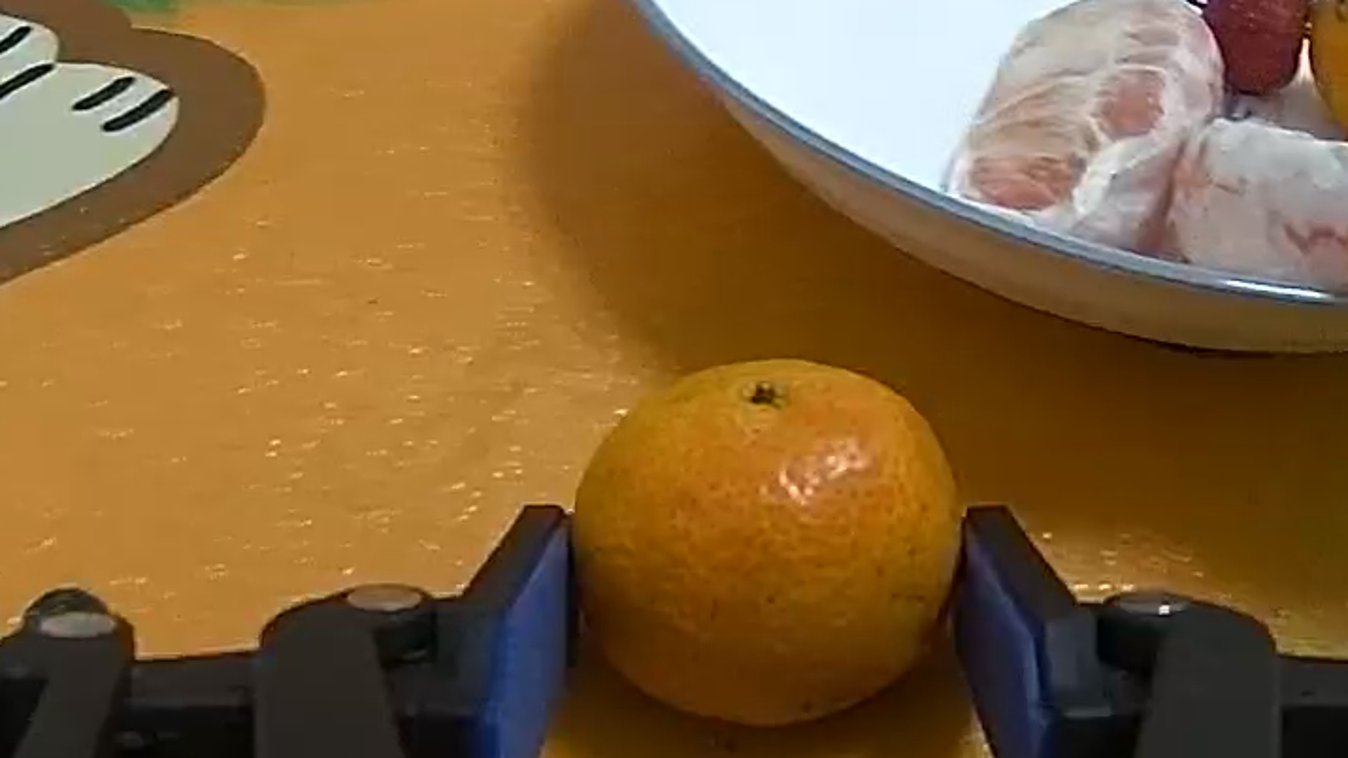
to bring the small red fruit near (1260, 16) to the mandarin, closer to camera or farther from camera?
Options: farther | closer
closer
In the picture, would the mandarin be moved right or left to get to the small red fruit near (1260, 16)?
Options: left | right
right
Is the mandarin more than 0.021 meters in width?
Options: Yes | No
Yes
